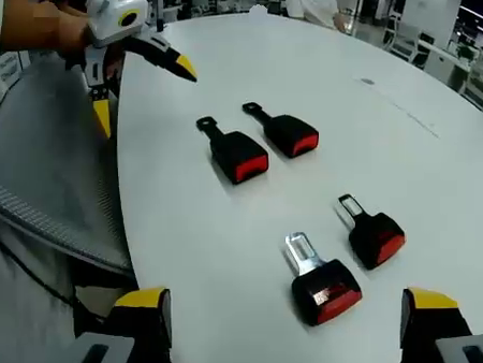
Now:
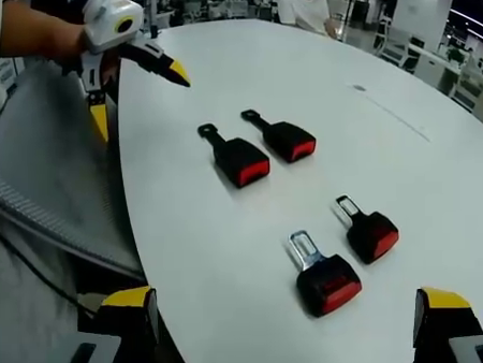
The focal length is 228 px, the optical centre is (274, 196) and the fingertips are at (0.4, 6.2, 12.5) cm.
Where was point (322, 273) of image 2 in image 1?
[319, 279]
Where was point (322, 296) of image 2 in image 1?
[319, 304]
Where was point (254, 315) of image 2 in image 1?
[247, 321]
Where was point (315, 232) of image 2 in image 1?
[314, 234]
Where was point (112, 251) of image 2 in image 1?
[103, 250]
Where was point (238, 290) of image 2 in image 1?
[231, 294]
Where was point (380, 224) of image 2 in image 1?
[385, 227]
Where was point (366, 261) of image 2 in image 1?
[368, 266]
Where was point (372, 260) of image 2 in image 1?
[375, 265]
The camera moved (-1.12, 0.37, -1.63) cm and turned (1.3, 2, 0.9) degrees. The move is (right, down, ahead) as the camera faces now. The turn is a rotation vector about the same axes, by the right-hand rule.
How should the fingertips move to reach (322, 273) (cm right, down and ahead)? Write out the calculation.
Match in image 1: (319, 279)
Lens distortion: small
Corrected for the turn = (319, 279) rotated by (-1.3, -2, -0.9) degrees = (312, 284)
Disparity in y = 284 - 273 = 11 px
Pixels from centre = 284 - 196 = 88 px
Depth = (focal length * move down - pixels from centre * move ahead) / disparity = (228 * 0.37 - 88 * (-1.63)) / 11 = (84.36 - (-143.44)) / 11 = 227.8 / 11 = 20.7 cm
Right of the camera ~ 4.6 cm
Down from the camera ~ 7.3 cm
From the fingertips = (right, down, depth) - fingertips = (4.6, 7.3, 20.7) - (0.4, 6.2, 12.5) = (4.2, 1.1, 8.2) cm
Would the fingertips close on that exact spot? no
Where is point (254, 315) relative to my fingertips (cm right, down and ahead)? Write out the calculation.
Match in image 1: (247, 321)
Lens distortion: too large to triangulate
Depth by eye ~ 19.2 cm
Right of the camera ~ -1.8 cm
Down from the camera ~ 11.1 cm
From the fingertips = (right, down, depth) - fingertips = (-1.8, 11.1, 19.2) - (0.4, 6.2, 12.5) = (-2.2, 4.9, 6.7) cm
Would the fingertips close on that exact spot? no
